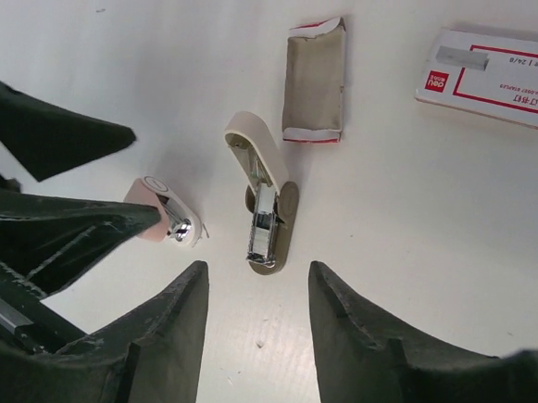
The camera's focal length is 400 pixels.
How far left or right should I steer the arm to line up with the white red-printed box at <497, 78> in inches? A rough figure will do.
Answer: right by 5 inches
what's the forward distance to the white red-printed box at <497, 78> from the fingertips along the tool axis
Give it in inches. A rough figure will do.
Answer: approx. 4 inches
